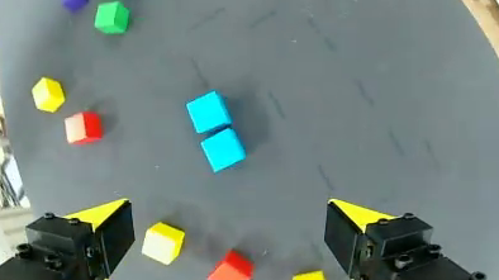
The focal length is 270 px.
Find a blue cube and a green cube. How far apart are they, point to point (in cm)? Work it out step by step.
Blue cube: pixel (223, 150), depth ~ 23.5 cm
Green cube: pixel (110, 14), depth ~ 27.7 cm
Gap across the image ~ 20.3 cm
Depth gap = 27.7 - 23.5 = 4.2 cm
Distance = sqrt(gap across the image**2 + depth gap**2) = sqrt(20.3**2 + 4.2**2) = 20.7 cm
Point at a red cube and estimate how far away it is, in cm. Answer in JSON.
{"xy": [232, 271], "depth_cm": 21.8}
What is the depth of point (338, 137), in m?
0.250
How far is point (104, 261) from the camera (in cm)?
7.6
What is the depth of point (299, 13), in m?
0.272
